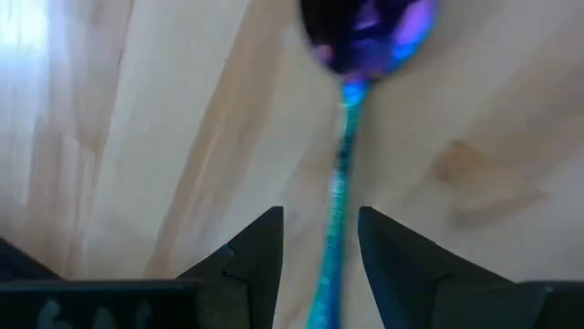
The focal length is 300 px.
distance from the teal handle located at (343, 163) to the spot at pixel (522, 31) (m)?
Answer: 0.074
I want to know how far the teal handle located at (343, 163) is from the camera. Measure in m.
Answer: 0.122
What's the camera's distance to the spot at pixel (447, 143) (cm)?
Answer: 11.3
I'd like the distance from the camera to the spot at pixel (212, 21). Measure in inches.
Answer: 4.7
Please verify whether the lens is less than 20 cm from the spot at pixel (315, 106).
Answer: yes
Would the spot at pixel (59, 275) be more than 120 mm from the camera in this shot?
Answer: yes
